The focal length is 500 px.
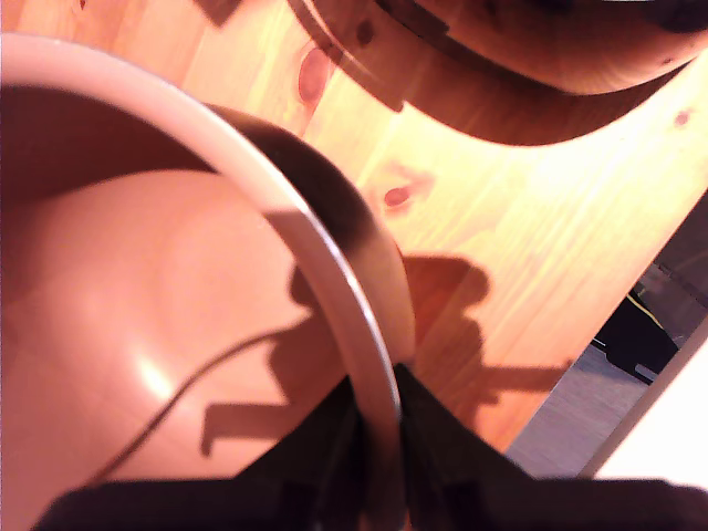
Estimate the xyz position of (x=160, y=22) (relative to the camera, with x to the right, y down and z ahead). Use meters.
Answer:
(-0.135, -0.166, 0.346)

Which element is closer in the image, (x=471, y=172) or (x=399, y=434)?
(x=399, y=434)

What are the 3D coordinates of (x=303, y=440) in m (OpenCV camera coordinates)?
(-0.010, 0.033, 0.092)

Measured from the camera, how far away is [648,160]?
29.4 cm

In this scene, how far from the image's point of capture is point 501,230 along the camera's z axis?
32.0 cm

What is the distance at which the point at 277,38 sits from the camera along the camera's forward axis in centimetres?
33.0

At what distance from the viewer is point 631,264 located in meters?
0.307

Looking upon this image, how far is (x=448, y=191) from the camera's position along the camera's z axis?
323 mm

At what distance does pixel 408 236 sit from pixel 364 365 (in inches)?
9.46

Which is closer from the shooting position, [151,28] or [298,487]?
[298,487]

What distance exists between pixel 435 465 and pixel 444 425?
0.014m

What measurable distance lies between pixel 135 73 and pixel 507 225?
267 millimetres

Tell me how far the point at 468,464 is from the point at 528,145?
0.864 feet

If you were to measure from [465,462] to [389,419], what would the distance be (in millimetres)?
23

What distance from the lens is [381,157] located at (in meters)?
0.329

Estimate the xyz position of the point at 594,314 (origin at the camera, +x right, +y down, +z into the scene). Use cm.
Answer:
(14.9, 3.2, 31.7)

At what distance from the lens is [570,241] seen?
31.2 cm

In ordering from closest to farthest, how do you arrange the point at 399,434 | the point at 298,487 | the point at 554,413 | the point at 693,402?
the point at 298,487
the point at 399,434
the point at 693,402
the point at 554,413

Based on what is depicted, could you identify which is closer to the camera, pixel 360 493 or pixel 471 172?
pixel 360 493

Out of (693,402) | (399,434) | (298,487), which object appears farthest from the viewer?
(693,402)

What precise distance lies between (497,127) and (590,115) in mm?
53

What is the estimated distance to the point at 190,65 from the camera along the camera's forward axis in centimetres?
34.7

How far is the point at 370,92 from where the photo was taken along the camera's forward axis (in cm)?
32.3
